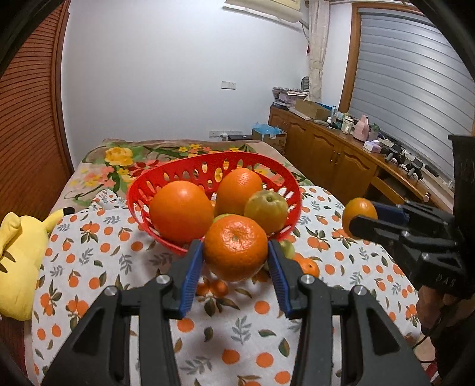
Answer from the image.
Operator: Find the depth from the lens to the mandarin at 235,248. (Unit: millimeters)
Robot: 106
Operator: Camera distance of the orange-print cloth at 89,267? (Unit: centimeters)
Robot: 20.2
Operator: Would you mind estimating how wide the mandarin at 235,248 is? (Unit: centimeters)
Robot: 4.1
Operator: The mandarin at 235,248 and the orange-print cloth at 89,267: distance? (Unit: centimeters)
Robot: 26.2
